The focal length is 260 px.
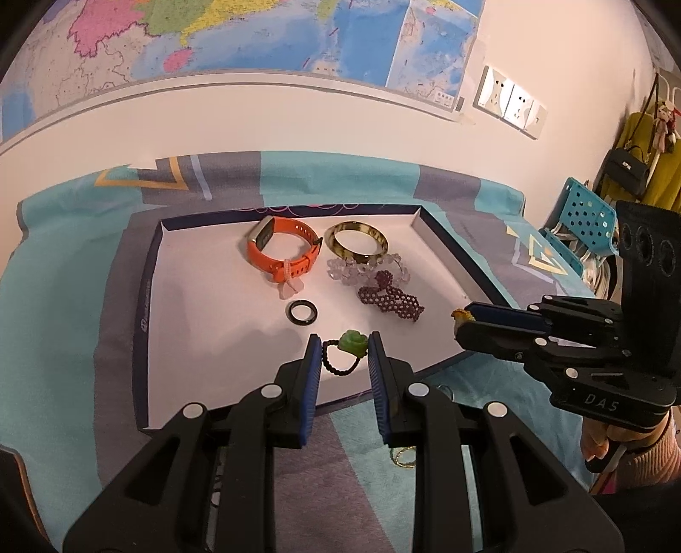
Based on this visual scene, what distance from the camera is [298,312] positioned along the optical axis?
196mm

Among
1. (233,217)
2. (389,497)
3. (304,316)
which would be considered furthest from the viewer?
(233,217)

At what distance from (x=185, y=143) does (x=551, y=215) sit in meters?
1.048

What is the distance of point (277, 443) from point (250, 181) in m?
0.319

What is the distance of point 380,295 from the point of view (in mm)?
218

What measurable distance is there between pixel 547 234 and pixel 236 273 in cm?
97.2

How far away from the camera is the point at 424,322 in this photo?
21.7 centimetres

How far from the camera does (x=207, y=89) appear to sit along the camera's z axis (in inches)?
8.81

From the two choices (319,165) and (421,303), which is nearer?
(421,303)

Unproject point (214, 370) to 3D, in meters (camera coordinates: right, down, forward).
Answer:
(-0.083, 0.063, 0.148)

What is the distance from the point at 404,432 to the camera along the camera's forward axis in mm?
65

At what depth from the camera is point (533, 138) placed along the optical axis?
0.430 m

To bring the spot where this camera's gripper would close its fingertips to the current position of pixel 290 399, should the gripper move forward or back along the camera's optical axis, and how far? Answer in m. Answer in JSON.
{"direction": "back", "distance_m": 0.053}

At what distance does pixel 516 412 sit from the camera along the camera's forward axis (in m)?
0.164

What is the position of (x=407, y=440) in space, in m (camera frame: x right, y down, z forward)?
(0.020, 0.050, 0.065)

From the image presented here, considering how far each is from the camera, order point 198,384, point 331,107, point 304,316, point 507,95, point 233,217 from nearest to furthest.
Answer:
point 198,384
point 304,316
point 233,217
point 331,107
point 507,95

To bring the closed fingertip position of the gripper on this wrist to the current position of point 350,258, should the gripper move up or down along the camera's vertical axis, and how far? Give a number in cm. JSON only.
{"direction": "up", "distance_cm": 5.0}

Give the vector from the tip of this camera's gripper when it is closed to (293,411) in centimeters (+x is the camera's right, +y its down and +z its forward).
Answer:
(-1.5, 0.8, -5.8)

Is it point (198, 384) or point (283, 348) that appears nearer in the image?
point (198, 384)

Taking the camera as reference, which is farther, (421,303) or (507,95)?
(507,95)

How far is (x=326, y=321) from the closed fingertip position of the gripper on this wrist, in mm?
68

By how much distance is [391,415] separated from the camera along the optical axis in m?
0.071

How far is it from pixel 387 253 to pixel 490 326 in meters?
0.159

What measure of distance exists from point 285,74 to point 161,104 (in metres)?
0.159

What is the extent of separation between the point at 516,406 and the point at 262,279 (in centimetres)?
24.6

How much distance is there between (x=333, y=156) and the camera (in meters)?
0.344

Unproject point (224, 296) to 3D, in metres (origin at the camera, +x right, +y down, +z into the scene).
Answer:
(-0.093, 0.017, 0.190)
